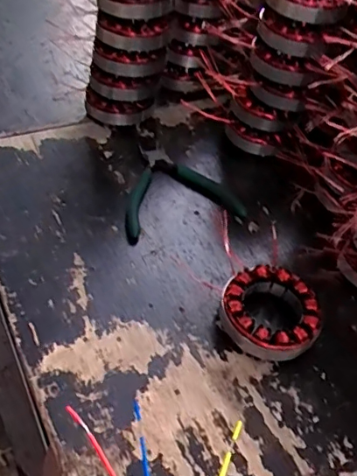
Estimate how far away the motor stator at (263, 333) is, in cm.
46.3
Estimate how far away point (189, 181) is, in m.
0.590
